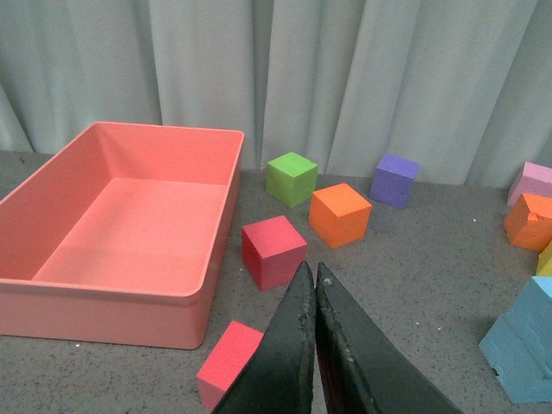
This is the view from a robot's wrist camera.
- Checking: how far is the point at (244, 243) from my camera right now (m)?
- 0.43m
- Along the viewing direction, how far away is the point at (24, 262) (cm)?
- 40cm
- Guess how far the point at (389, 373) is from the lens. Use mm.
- 61mm
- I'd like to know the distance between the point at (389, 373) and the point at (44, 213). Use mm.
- 488mm
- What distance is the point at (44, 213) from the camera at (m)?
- 0.43m
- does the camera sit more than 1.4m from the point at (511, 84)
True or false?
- false
